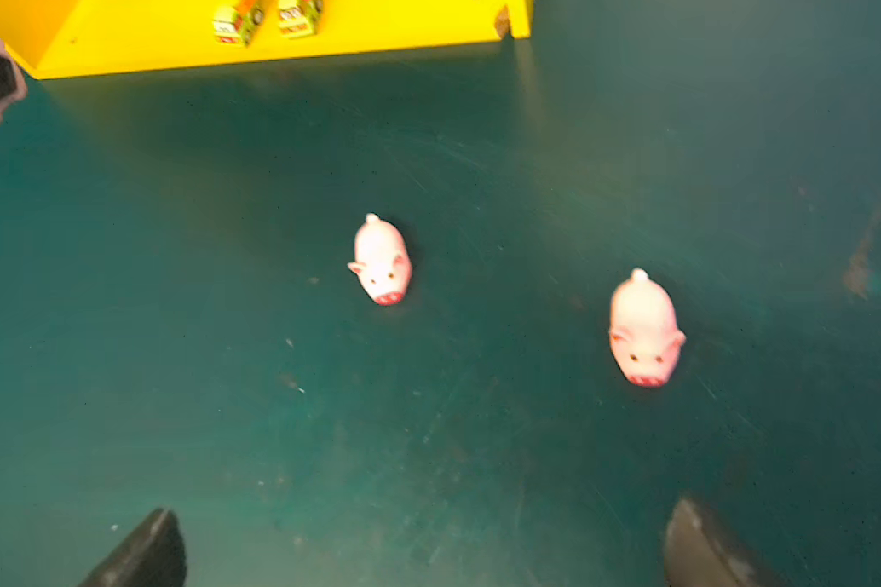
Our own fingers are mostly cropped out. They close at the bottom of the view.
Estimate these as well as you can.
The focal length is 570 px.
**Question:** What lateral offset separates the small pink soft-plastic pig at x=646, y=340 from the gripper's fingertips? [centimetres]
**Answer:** Around 11.7 centimetres right.

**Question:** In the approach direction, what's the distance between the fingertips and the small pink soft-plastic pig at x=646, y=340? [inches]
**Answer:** Close to 6.6 inches.

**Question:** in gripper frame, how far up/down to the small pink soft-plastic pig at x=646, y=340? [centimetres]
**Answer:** You'd move 8.9 centimetres down.

